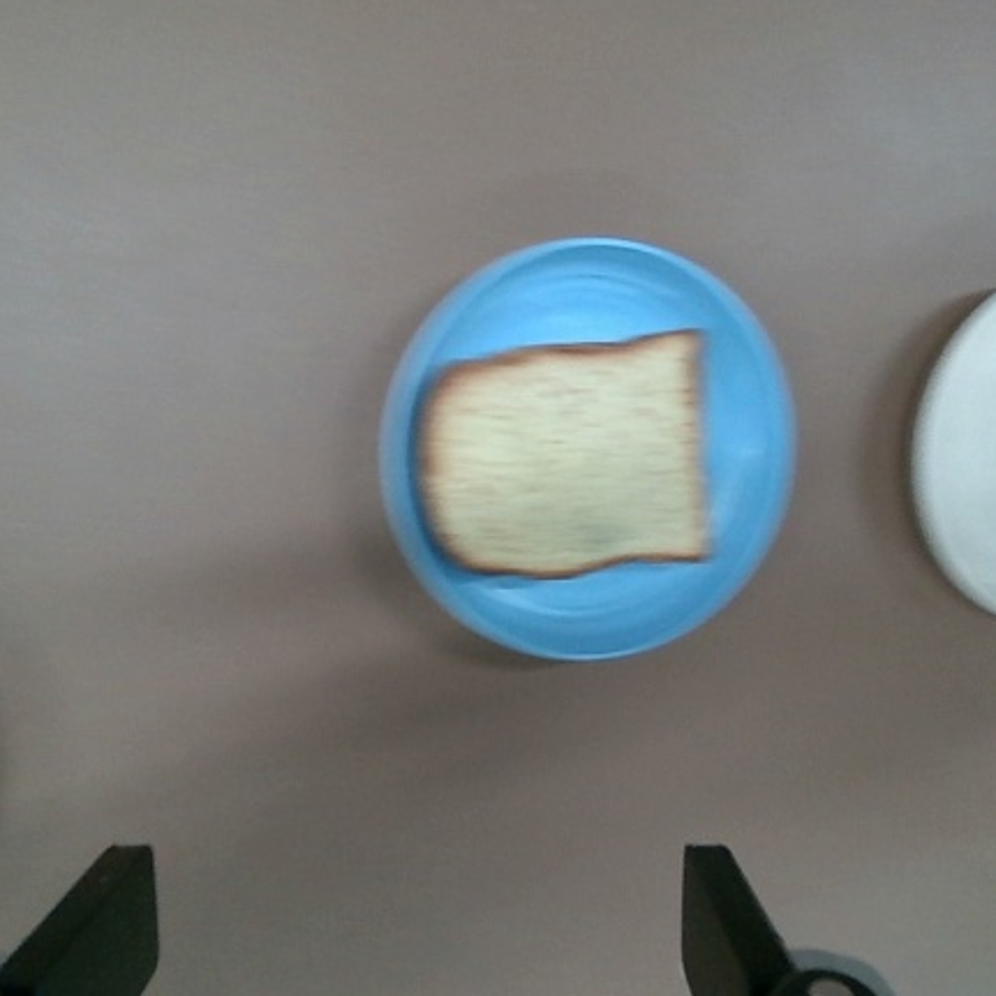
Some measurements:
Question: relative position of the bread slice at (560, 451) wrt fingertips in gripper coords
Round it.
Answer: Right 0.05 m, then up 0.07 m, then forward 0.26 m

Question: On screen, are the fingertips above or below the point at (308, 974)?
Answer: Above

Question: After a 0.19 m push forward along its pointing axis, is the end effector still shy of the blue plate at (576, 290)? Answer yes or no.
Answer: Yes

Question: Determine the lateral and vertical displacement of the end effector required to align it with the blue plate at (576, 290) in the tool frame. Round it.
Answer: Right 0.06 m, then up 0.15 m

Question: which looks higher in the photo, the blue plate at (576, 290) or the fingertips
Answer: The blue plate at (576, 290)

